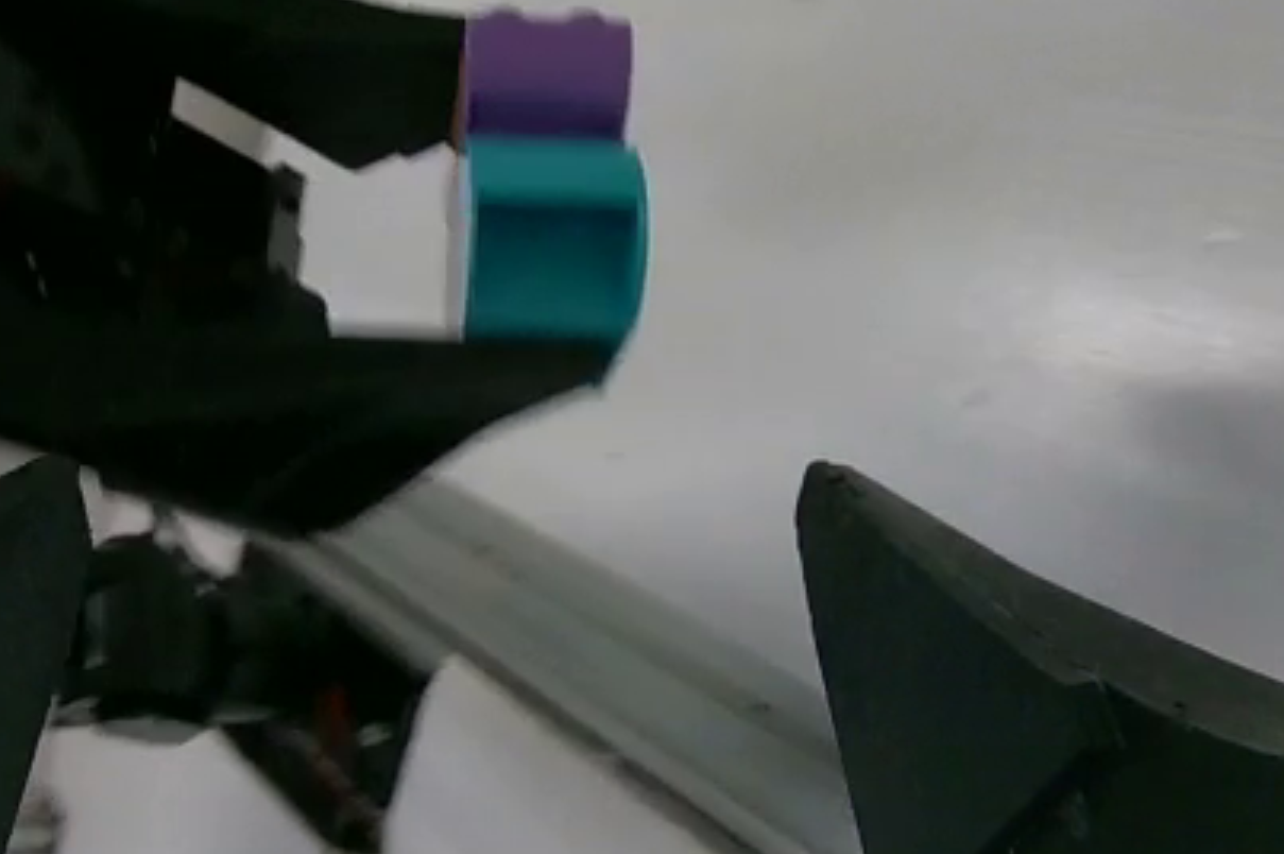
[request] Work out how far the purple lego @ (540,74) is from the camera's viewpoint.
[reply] 9.1 in, roughly.
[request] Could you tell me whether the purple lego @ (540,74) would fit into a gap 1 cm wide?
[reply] no
